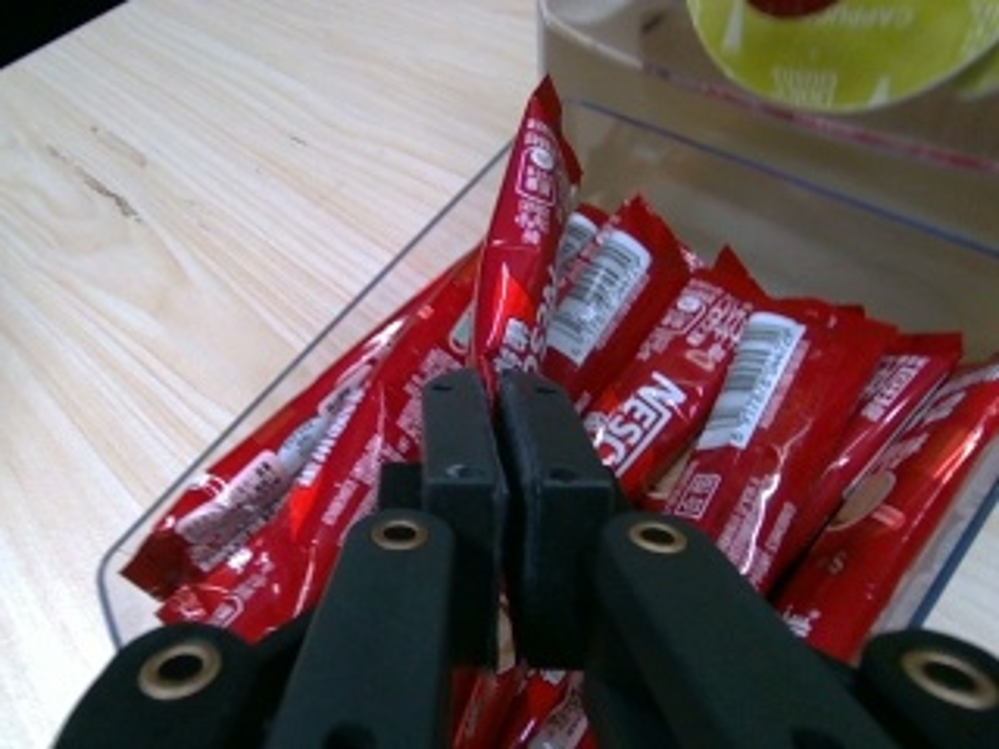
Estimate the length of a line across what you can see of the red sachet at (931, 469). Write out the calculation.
True span ≈ 1.4 cm
Edge pixels: (893, 444), (960, 489)
Span in pixels = √((960 − 893)² + (489 − 444)²) = 81 px
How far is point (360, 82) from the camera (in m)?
0.347
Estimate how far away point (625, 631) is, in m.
0.062
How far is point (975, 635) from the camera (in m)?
0.163
